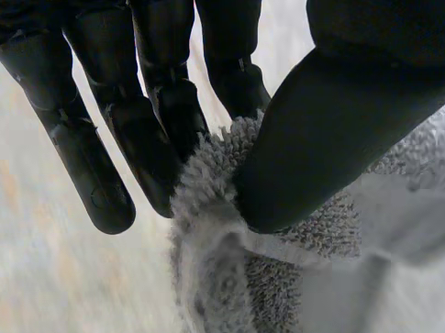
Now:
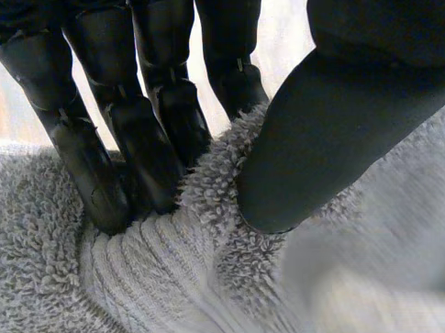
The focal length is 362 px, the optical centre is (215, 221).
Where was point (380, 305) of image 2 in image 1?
out of view
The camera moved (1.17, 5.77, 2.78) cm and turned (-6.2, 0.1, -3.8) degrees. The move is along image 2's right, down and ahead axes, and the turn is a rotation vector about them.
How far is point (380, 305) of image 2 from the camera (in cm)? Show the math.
In image 1: out of view, so can't triangulate
Depth ≈ 54.7 cm
